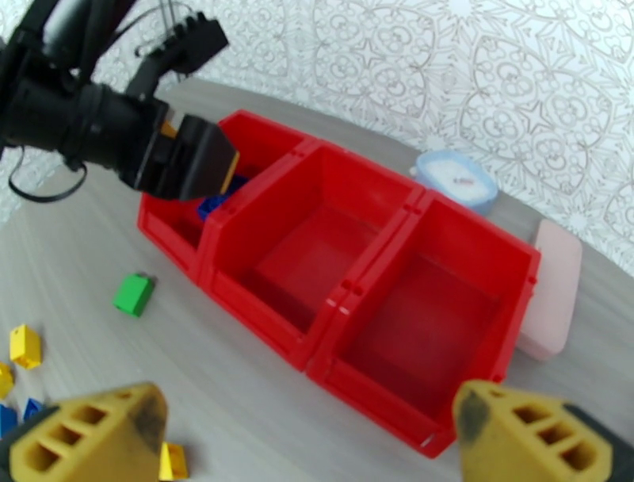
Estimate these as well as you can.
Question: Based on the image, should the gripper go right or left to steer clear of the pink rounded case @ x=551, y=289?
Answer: Left.

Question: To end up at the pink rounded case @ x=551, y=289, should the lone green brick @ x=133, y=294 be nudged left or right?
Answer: Right.

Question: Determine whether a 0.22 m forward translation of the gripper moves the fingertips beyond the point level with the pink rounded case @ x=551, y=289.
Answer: Yes.

